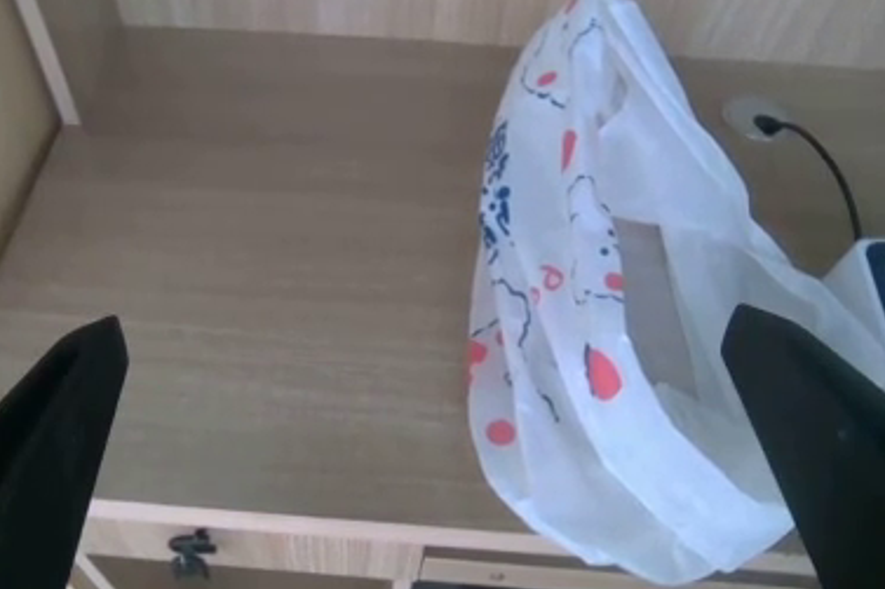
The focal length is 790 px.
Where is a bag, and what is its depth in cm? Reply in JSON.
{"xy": [623, 461], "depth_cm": 38.2}
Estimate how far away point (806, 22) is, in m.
0.633
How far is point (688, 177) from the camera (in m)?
0.510
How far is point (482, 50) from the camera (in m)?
0.679
